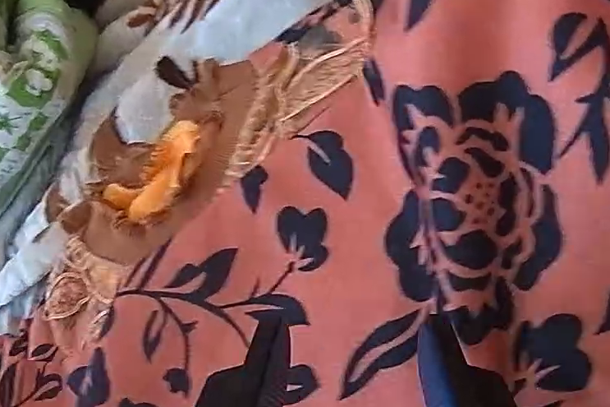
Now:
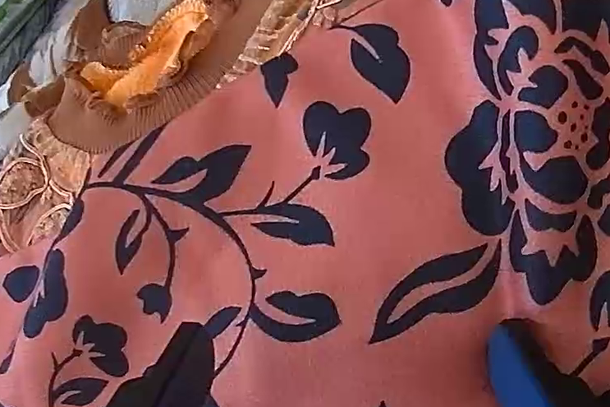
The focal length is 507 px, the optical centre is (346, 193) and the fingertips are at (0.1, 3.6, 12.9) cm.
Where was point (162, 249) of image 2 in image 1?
[179, 340]
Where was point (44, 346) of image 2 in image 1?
out of view
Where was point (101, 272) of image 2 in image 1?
[134, 363]
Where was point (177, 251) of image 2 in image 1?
[190, 340]
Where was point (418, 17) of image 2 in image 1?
[357, 120]
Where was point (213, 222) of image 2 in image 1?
[216, 314]
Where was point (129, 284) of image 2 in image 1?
[156, 370]
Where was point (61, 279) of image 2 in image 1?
[103, 370]
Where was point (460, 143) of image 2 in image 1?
[395, 229]
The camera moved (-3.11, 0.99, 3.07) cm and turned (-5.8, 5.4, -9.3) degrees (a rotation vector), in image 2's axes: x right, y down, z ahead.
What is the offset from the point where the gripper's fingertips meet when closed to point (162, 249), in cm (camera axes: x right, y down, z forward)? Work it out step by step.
In image 1: (179, 340)
Lens distortion: too large to triangulate
Depth ≈ 15.3 cm
Right of the camera ≈ -5.8 cm
Down from the camera ≈ 1.8 cm
Offset = (right, down, depth) − fingertips = (-5.8, 1.8, 15.3) − (0.1, 3.6, 12.9) = (-5.9, -1.8, 2.4) cm
Between the fingers? no
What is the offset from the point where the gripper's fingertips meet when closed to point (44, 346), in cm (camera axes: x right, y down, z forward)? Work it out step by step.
In image 1: out of view, so can't triangulate
Depth ≈ 15.5 cm
Right of the camera ≈ -11.0 cm
Down from the camera ≈ 5.6 cm
Offset = (right, down, depth) − fingertips = (-11.0, 5.6, 15.5) − (0.1, 3.6, 12.9) = (-11.1, 2.0, 2.6) cm
Between the fingers? no
